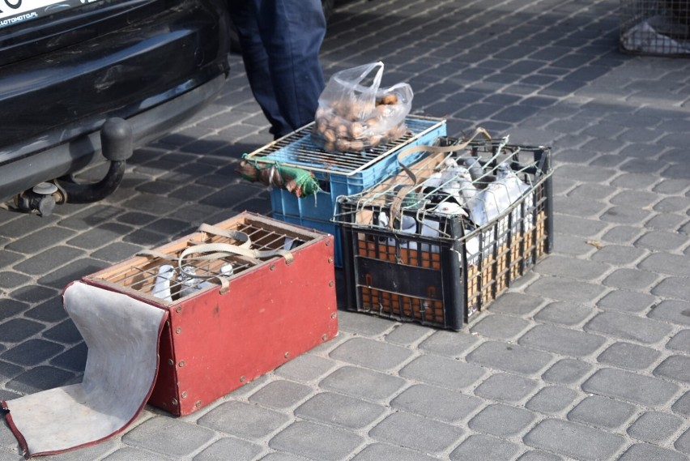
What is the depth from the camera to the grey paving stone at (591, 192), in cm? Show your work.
Edges: (569, 191), (614, 191)
True size across the line of sight: about 22.2 cm
Size in the image = 614 - 569 = 45 px
Focal length: about 1020 px
Distance = focal length * true size / size in the image = 1020 * 22.2 / 45 = 503.2 cm
